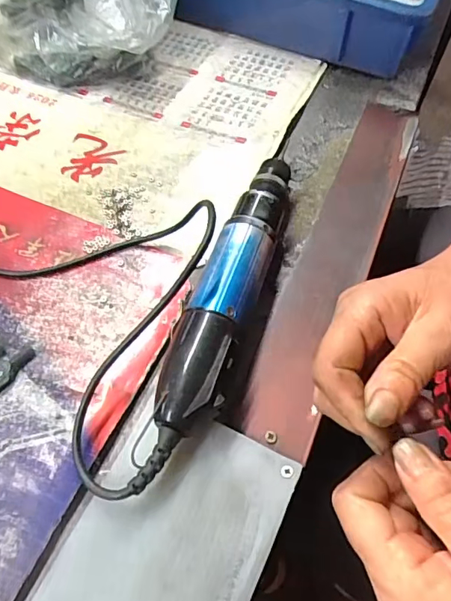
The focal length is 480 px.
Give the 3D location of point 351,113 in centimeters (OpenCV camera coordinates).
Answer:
(11.3, -16.9, 42.8)

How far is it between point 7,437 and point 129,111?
290 mm

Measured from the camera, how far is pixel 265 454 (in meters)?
0.28

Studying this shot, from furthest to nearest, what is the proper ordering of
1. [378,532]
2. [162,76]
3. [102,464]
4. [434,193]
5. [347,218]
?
[434,193] > [162,76] > [347,218] > [102,464] > [378,532]

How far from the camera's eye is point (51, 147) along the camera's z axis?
15.90 inches

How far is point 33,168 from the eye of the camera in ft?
1.29

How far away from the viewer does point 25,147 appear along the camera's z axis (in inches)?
15.97

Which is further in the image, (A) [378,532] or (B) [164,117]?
(B) [164,117]

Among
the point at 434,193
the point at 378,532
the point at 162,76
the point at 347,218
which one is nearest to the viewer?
the point at 378,532

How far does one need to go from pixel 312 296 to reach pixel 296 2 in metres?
0.29

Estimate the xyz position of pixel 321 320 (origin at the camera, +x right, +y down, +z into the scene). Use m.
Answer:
(0.065, 0.013, 0.329)

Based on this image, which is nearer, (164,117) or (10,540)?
(10,540)

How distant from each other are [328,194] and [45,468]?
0.904ft

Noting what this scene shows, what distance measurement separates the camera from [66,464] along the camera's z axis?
0.28 m

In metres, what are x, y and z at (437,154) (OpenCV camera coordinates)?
(0.489, -0.338, 1.104)

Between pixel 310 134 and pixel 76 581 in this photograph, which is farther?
pixel 310 134

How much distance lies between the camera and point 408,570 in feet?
0.65

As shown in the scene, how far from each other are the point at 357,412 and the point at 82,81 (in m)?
0.38

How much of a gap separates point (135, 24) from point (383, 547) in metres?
0.41

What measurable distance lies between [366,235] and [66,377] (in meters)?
0.23

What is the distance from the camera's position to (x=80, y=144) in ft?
1.33

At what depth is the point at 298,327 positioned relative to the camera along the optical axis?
1.072ft

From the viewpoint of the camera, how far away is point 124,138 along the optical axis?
1.349 feet
